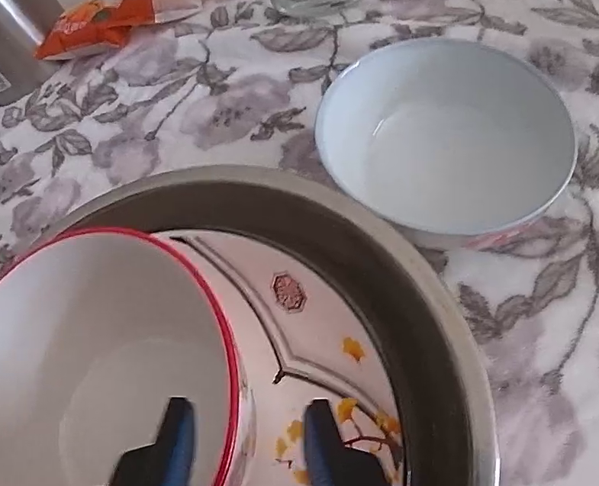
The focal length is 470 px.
Hey, which is nearer the camera, pixel (249, 11) or pixel (542, 120)?
Pixel (542, 120)

Measure pixel (249, 11) to pixel (252, 21), straight line.
17 mm

For my depth test, please say which of pixel (140, 259) and pixel (447, 112) is the farther object.
Pixel (447, 112)

Where along the depth axis is pixel (49, 275), counting from the camera?
147 mm

Need depth of pixel (427, 213) from the camera.
204 mm

